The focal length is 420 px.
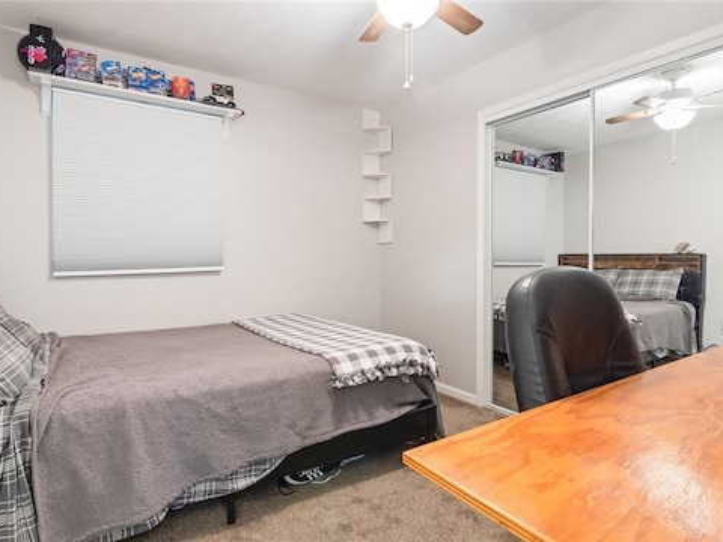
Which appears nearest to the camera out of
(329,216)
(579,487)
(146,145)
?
(579,487)

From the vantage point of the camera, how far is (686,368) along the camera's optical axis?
4.02 feet

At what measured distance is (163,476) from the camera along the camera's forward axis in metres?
1.59

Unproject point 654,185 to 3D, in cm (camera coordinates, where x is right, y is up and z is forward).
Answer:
(158, 46, 225)

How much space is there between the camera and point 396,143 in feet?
12.7

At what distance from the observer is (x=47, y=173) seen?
271 centimetres

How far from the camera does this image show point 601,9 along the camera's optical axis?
2.34 meters

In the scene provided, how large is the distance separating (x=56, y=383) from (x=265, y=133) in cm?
247

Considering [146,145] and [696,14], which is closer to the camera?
[696,14]

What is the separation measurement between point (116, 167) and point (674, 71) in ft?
11.0

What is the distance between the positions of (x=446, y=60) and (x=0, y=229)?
10.3 feet

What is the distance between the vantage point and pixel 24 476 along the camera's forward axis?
53.6 inches

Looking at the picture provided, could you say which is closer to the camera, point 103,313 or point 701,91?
point 701,91

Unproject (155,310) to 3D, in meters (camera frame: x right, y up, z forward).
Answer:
(-1.51, -0.29, 3.08)

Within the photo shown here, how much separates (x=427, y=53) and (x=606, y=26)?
1.09 meters

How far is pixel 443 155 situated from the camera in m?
3.40

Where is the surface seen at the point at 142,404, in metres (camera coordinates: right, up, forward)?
(-0.83, -0.51, 1.60)

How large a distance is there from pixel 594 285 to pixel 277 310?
275 cm

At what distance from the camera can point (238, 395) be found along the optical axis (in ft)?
5.86

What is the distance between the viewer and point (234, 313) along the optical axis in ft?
11.1

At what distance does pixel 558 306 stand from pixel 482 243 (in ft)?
6.53

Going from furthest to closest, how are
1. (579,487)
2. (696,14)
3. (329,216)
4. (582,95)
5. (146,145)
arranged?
(329,216)
(146,145)
(582,95)
(696,14)
(579,487)
